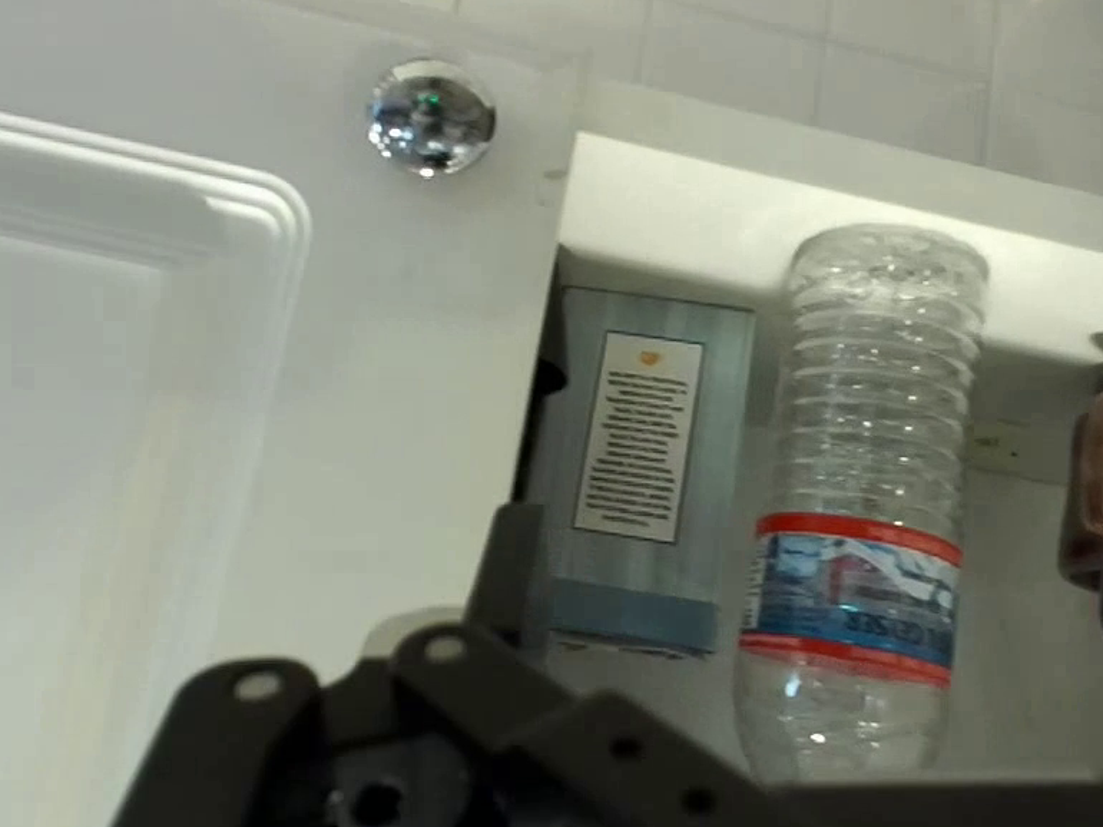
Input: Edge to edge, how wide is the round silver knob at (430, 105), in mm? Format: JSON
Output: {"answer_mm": 30}
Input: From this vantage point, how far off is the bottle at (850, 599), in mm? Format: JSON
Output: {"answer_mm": 291}
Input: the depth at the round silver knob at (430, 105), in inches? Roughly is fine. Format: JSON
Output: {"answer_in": 10}
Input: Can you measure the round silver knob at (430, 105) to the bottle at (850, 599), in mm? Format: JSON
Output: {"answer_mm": 171}
